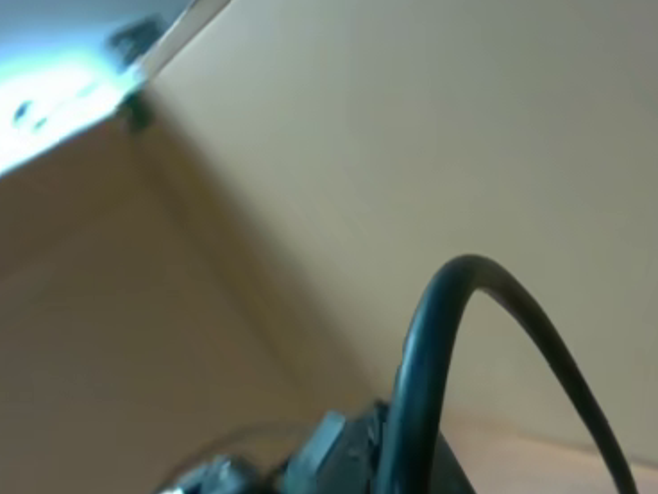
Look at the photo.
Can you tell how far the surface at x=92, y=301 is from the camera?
about 100 cm
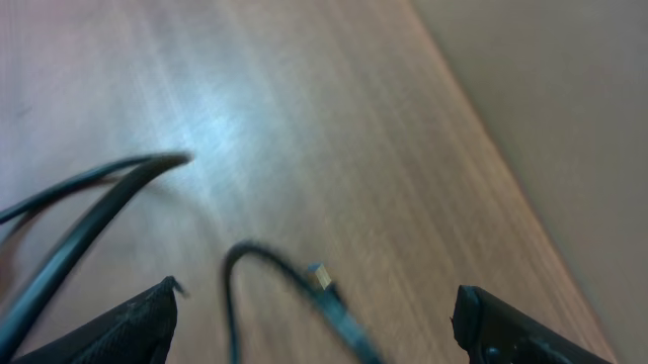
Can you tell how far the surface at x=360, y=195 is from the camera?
about 23 cm
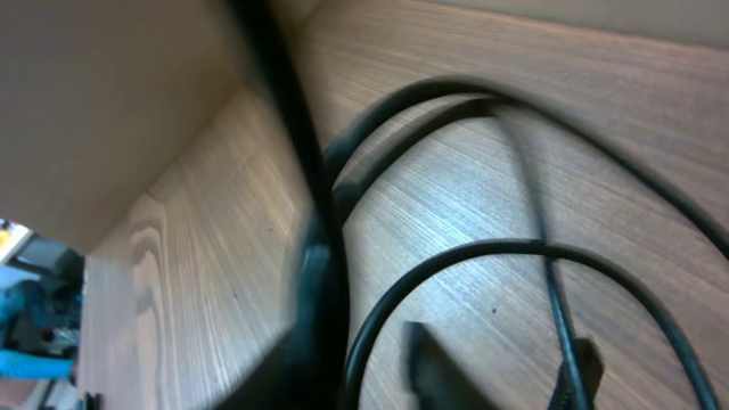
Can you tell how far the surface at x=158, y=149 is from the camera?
about 76 cm
